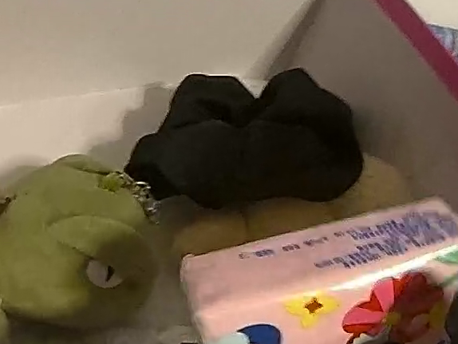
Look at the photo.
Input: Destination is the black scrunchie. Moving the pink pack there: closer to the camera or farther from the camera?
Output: farther
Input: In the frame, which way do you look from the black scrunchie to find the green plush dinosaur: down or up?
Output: down
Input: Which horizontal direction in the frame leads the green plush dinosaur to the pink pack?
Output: right
